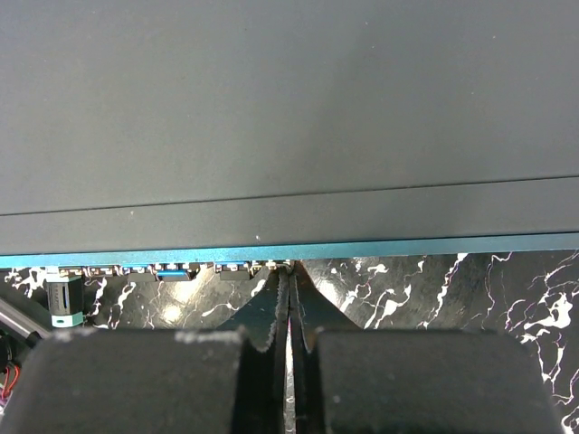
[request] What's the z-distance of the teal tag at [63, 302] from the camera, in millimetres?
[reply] 157
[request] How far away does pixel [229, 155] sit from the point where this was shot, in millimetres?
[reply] 117
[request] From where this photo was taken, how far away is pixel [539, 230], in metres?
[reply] 0.101
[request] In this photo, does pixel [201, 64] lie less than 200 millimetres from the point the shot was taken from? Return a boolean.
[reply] true
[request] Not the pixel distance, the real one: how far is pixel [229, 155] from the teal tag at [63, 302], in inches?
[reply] 4.3
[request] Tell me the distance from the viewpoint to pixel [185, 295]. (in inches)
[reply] 18.1
